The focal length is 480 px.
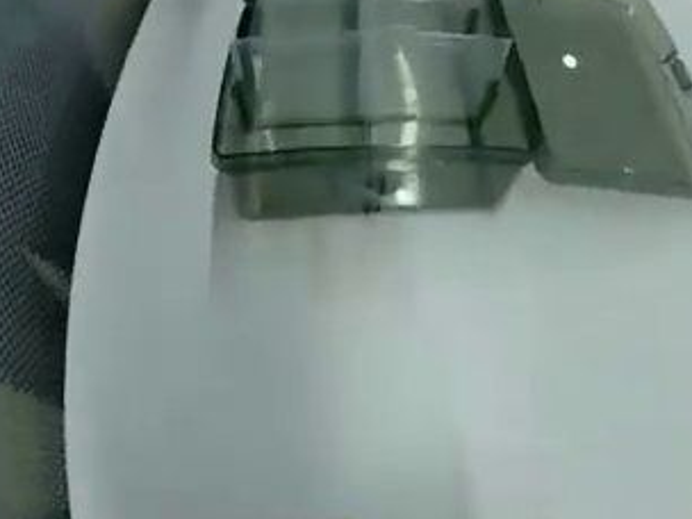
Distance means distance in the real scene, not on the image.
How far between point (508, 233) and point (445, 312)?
4.6 centimetres

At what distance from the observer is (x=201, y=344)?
17.7 cm

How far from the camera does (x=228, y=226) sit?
19.7 centimetres

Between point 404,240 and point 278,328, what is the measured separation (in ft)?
0.200

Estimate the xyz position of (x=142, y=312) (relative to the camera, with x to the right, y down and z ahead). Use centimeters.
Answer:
(-8.4, 1.9, 18.3)

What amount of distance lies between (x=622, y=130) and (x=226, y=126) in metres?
0.169

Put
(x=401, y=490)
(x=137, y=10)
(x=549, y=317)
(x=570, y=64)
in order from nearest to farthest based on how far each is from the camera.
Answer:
(x=401, y=490) → (x=549, y=317) → (x=570, y=64) → (x=137, y=10)

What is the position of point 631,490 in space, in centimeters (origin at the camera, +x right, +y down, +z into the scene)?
(11.0, 9.1, 14.9)

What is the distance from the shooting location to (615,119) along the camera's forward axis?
7.54 inches

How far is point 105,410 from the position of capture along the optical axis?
167 millimetres

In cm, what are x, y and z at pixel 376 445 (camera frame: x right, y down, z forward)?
(0.9, 6.5, 16.2)

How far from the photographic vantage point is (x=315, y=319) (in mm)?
181

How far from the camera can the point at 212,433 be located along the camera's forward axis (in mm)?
164

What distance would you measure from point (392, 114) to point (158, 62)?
5.39 inches

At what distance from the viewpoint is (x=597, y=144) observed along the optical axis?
0.183 metres

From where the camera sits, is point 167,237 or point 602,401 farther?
point 167,237

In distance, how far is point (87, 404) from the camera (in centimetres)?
16.8

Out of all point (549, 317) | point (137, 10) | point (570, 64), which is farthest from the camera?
point (137, 10)

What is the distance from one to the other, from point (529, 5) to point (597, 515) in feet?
0.818

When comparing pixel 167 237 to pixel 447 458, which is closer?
pixel 447 458

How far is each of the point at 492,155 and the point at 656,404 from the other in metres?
0.124

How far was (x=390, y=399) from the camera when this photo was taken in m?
0.168

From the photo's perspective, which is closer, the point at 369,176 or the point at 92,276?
the point at 369,176
